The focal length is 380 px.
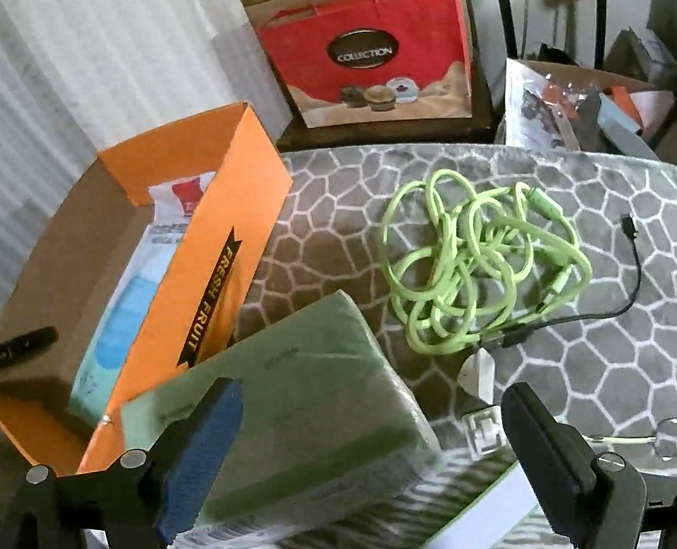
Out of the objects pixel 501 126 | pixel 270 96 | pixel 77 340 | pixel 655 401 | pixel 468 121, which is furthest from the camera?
pixel 270 96

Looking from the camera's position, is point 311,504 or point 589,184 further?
point 589,184

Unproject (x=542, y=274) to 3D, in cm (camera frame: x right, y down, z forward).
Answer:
(13.1, 0.0, 21.7)

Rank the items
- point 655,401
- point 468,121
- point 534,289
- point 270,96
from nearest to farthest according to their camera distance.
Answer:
point 655,401, point 534,289, point 468,121, point 270,96

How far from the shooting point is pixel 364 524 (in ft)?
0.562

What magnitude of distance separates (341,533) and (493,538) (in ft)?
0.272

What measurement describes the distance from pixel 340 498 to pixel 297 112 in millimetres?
790

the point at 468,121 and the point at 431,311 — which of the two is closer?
the point at 431,311

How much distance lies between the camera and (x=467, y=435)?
0.599ft

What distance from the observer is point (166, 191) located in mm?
347

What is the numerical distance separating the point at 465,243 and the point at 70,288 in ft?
1.312

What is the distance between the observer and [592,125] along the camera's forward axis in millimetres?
466

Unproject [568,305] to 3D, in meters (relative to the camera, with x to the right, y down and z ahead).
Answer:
(0.141, 0.019, 0.201)

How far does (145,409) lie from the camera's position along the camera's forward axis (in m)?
0.151

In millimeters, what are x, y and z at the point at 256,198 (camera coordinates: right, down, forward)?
(-64, -59, 284)

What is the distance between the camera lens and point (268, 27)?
20.71 inches

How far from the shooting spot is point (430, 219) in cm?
27.0

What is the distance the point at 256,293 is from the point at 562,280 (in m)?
0.216

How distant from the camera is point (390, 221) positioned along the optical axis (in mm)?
280

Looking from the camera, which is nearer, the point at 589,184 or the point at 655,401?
the point at 655,401

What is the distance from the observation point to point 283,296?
0.276 meters

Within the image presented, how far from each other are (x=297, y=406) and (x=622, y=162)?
0.310 m

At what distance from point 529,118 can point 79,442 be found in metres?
0.708
